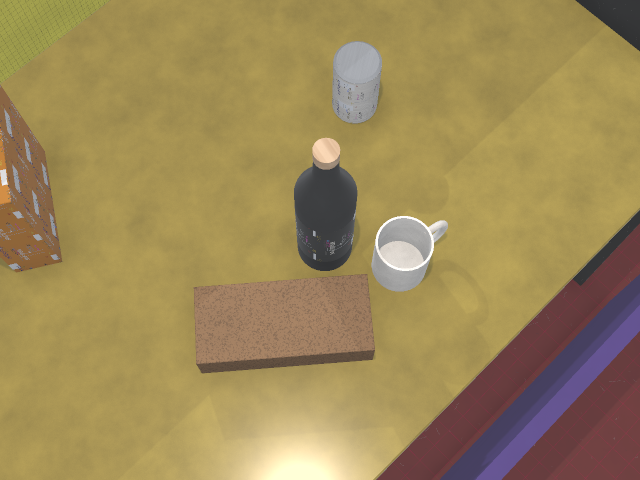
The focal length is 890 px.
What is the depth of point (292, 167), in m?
1.271
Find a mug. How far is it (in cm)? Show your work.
Location: (404, 251)
Edges: (385, 286), (417, 219)
Apparent size = √((417 − 385)² + (286 − 219)²) = 74 px
Real size ≈ 10.2 cm
Distance from the camera = focal length × real size / apparent size = 890 × 10.2 / 74 = 122.7 cm
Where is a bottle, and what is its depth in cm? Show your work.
Location: (325, 209)
Edges: (295, 204), (355, 204)
Apparent size = 355 − 295 = 60 px
Real size ≈ 7.1 cm
Distance from the camera = focal length × real size / apparent size = 890 × 7.1 / 60 = 105.3 cm
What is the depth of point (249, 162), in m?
1.274
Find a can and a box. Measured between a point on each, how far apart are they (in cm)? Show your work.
Can: at (356, 81), depth ≈ 118.2 cm
Box: at (283, 323), depth ≈ 113.1 cm
Difference across the image ≈ 33.2 cm
Depth difference = 118.2 − 113.1 = 5.1 cm
Total distance = √(difference across the image² + depth difference²) = √(33.2² + 5.1²) = 33.6 cm
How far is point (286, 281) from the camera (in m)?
1.150
